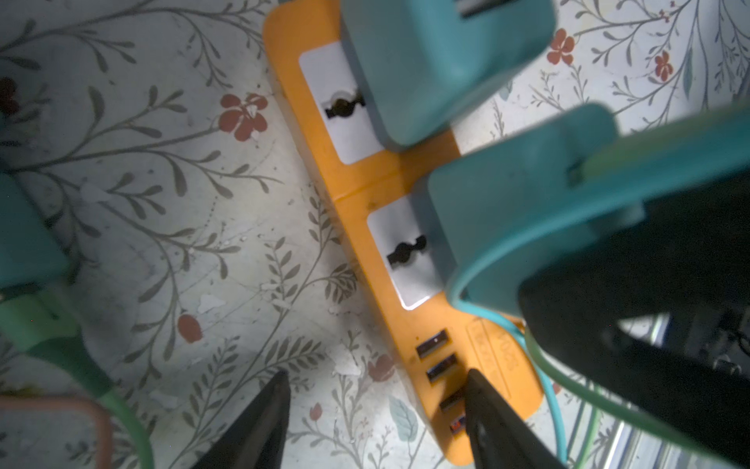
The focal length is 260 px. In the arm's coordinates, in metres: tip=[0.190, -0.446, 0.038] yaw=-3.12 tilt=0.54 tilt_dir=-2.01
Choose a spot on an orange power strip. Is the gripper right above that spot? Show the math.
Orange power strip: at (443, 342)
Going straight down, the gripper lands at: (362, 356)
Gap right in the image ≈ 0.022 m
Gap up in the image ≈ 0.015 m
Image right, in the arm's axes = (cos(yaw), sin(yaw)) = (cos(-3.12), sin(-3.12)) = (-1.000, -0.022)
Image up, in the arm's axes = (-sin(yaw), cos(yaw)) = (0.022, -1.000)
Move = gap right × image right + gap up × image up = 0.022 × (-1.000, -0.022) + 0.015 × (0.022, -1.000) = (-0.022, -0.015) m
Goal = tip + move = (0.190, -0.446) + (-0.022, -0.015) = (0.168, -0.461) m
Length of the move = √((-0.022)² + (-0.015)²) = 0.027 m
Lined up (within 0.02 m)? 0.027 ≥ 0.02, so no
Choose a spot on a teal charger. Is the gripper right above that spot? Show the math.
Teal charger: at (433, 54)
Going straight down, the gripper lands at: (362, 356)
Gap right in the image ≈ 0.000 m
Gap up in the image ≈ 0.082 m
Image right, in the arm's axes = (cos(yaw), sin(yaw)) = (cos(-3.12), sin(-3.12)) = (-1.000, -0.022)
Image up, in the arm's axes = (-sin(yaw), cos(yaw)) = (0.022, -1.000)
Move = gap right × image right + gap up × image up = 0.000 × (-1.000, -0.022) + 0.082 × (0.022, -1.000) = (0.002, -0.082) m
Goal = tip + move = (0.190, -0.446) + (0.002, -0.082) = (0.192, -0.528) m
Length of the move = √(0.002² + (-0.082)²) = 0.082 m
Lined up (within 0.02 m)? 0.082 ≥ 0.02, so no
